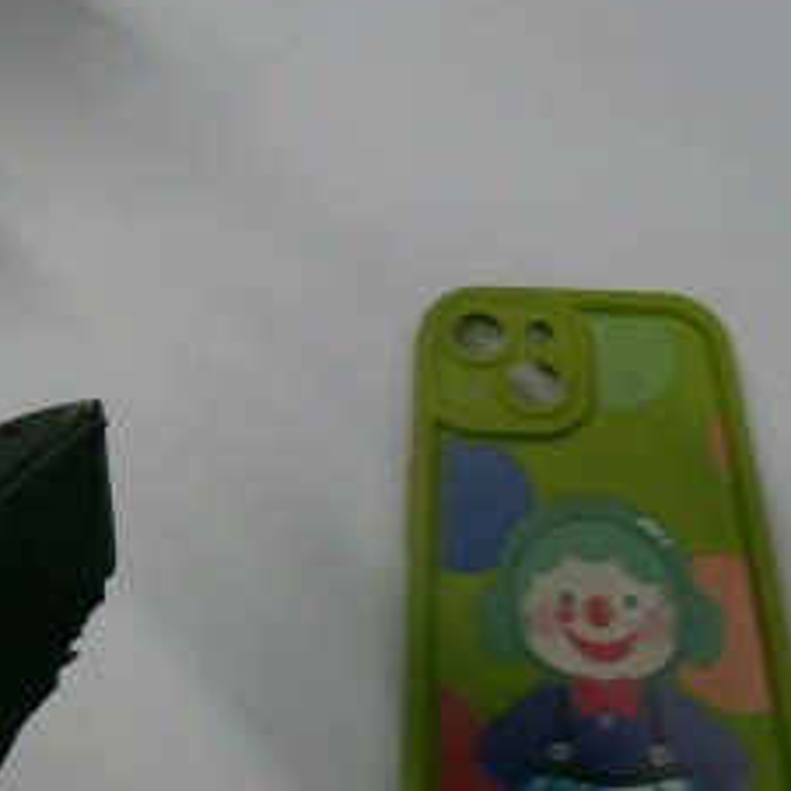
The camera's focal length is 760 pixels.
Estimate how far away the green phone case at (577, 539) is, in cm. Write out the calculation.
Physical size ≈ 7.3 cm
Edges: (411, 539), (768, 539)
Size in the image = 768 - 411 = 357 px
Distance = focal length · physical size / size in the image = 760 · 7.3 / 357 = 15.5 cm
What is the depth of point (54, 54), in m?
0.25
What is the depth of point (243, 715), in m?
0.15
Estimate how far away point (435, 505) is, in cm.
16.2
